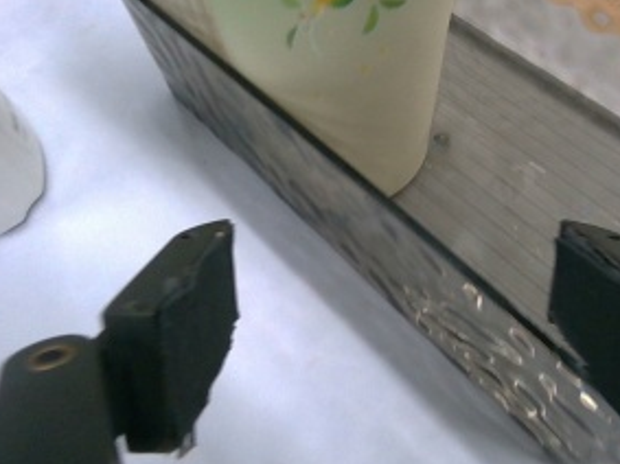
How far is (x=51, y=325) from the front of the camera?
0.208 m

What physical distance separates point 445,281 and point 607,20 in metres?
0.157

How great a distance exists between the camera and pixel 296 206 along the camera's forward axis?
207 mm

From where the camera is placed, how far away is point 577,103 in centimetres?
22.6

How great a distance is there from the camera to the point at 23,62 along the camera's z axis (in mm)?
284

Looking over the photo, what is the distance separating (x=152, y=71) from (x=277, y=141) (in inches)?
5.52

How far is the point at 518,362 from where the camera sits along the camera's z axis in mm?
127

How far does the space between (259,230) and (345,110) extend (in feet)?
0.276

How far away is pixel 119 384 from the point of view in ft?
0.228

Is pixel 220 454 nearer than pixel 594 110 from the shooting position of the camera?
Yes

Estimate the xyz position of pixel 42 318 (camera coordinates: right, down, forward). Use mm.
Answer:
(-111, 36, 210)

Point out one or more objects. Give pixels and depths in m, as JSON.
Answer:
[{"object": "tray wall", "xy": [327, 211], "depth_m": 0.176}, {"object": "green bottle", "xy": [349, 49], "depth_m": 0.127}]

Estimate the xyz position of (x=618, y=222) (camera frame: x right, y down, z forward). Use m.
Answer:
(0.136, -0.004, 0.197)

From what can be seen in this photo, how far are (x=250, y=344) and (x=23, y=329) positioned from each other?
0.097m

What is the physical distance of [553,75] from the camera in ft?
0.773

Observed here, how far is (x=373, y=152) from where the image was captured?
0.566 feet

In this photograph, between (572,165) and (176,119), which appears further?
(176,119)
